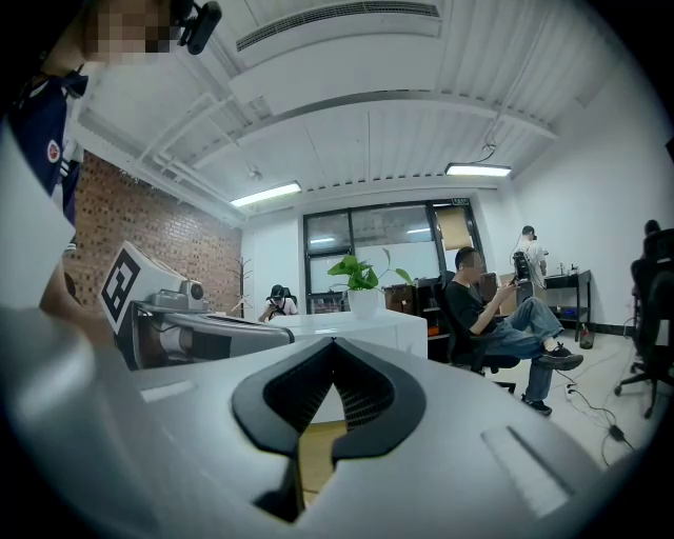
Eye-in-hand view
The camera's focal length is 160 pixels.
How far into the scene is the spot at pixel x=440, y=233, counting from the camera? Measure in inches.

108 inches.

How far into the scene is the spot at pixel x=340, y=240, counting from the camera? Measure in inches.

123 inches.

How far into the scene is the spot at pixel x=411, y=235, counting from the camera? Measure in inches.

114 inches.

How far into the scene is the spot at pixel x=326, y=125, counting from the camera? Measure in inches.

62 inches.

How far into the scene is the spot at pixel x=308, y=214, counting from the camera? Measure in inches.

132 inches.

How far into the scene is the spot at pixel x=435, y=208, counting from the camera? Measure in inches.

112 inches.

